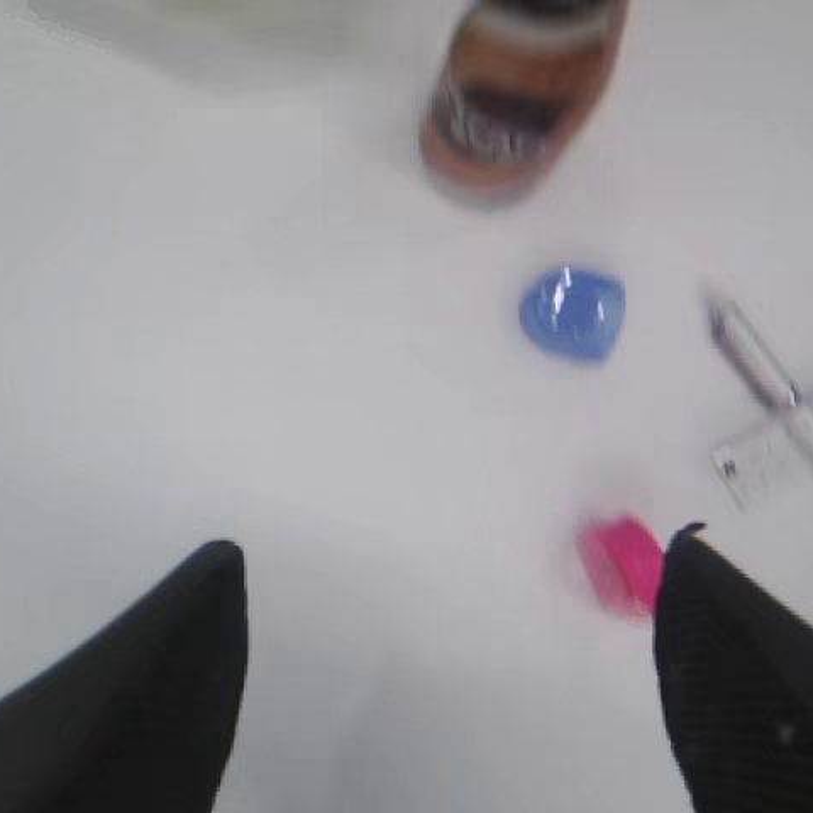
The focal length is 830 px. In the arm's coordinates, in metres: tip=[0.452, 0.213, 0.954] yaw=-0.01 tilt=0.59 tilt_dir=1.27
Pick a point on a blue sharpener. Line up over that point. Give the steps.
Blue sharpener: pixel (573, 314)
Where the gripper would land: (347, 562)
Offset right in the image ≈ 0.084 m
Offset up in the image ≈ 0.096 m
Image right, in the arm's axes = (cos(yaw), sin(yaw)) = (cos(-0.01), sin(-0.01)) = (1.000, -0.010)
Image up, in the arm's axes = (-sin(yaw), cos(yaw)) = (0.010, 1.000)
Move = offset right · image right + offset up · image up = 0.084 · (1.000, -0.010) + 0.096 · (0.010, 1.000) = (0.085, 0.095) m
Goal = tip + move = (0.452, 0.213) + (0.085, 0.095) = (0.537, 0.308) m
Length of the move = √(0.085² + 0.095²) = 0.127 m
Lined up before the move (within 0.02 m)? 0.127 ≥ 0.02, so no
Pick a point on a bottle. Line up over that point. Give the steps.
Bottle: pixel (515, 95)
Where the gripper would land: (347, 562)
Offset right in the image ≈ 0.043 m
Offset up in the image ≈ 0.147 m
Image right, in the arm's axes = (cos(yaw), sin(yaw)) = (cos(-0.01), sin(-0.01)) = (1.000, -0.010)
Image up, in the arm's axes = (-sin(yaw), cos(yaw)) = (0.010, 1.000)
Move = offset right · image right + offset up · image up = 0.043 · (1.000, -0.010) + 0.147 · (0.010, 1.000) = (0.044, 0.147) m
Goal = tip + move = (0.452, 0.213) + (0.044, 0.147) = (0.496, 0.360) m
Length of the move = √(0.044² + 0.147²) = 0.153 m
Lined up before the move (within 0.02 m)? 0.153 ≥ 0.02, so no
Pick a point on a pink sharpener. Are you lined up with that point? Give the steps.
Pink sharpener: pixel (619, 564)
Where the gripper would land: (347, 562)
Offset right in the image ≈ 0.091 m
Offset up in the image ≈ 0.001 m
Image right, in the arm's axes = (cos(yaw), sin(yaw)) = (cos(-0.01), sin(-0.01)) = (1.000, -0.010)
Image up, in the arm's axes = (-sin(yaw), cos(yaw)) = (0.010, 1.000)
Move = offset right · image right + offset up · image up = 0.091 · (1.000, -0.010) + 0.001 · (0.010, 1.000) = (0.091, 0.000) m
Goal = tip + move = (0.452, 0.213) + (0.091, 0.000) = (0.543, 0.213) m
Length of the move = √(0.091² + 0.000²) = 0.091 m
Lined up (within 0.02 m)? 0.091 ≥ 0.02, so no
